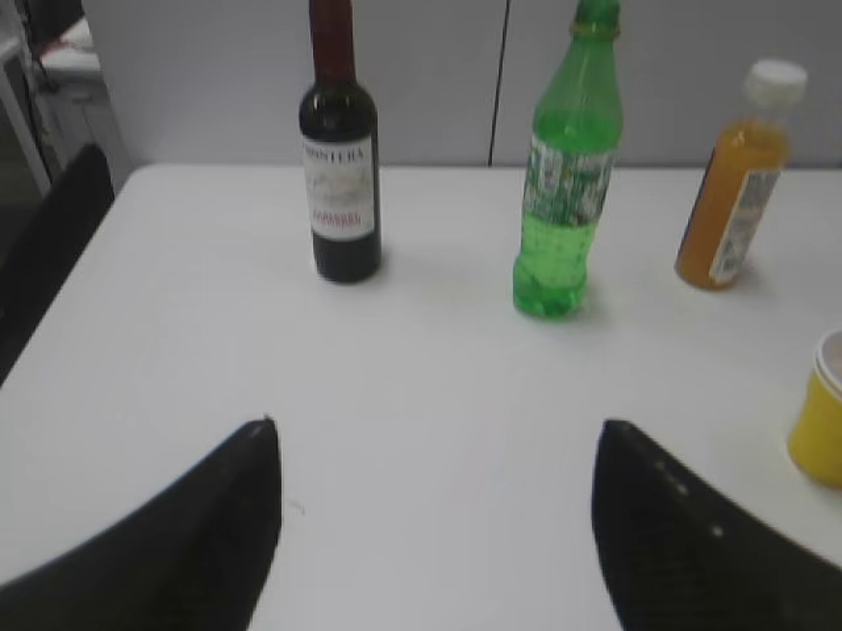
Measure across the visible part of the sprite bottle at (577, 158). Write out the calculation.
Physical span ≈ 5.6 cm
Opposite edges: (530, 152), (612, 163)
Apparent span = sqrt((612 - 530)^2 + (163 - 152)^2) = 83 px
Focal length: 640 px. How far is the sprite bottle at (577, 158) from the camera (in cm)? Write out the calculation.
Distance = focal length * physical span / apparent span = 640 * 5.6 / 83 = 43.2 cm
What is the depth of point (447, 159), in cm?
71.6
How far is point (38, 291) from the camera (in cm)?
56.0
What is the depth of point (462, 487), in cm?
41.4
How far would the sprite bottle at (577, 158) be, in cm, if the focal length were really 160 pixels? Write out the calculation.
Distance = focal length * physical span / apparent span = 160 * 5.6 / 83 = 10.8 cm
